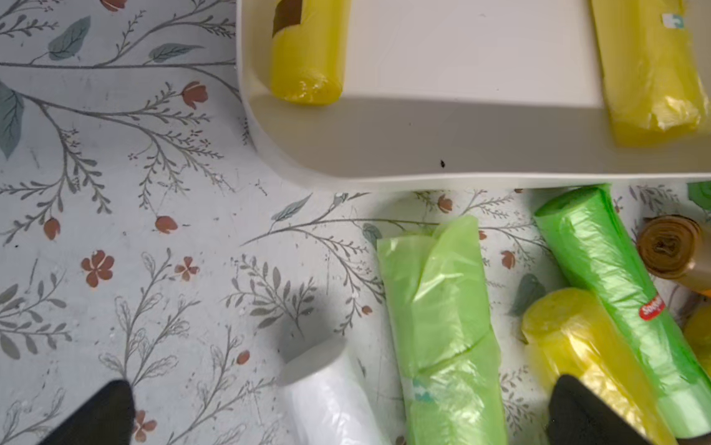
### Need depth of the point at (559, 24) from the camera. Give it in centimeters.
32.0 centimeters

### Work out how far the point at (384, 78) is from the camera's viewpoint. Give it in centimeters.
27.5 centimeters

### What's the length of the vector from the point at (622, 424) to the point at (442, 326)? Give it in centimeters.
14.7 centimeters

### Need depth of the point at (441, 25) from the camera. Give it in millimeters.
290 millimeters

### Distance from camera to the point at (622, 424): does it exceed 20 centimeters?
no

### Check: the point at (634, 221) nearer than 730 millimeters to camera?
yes

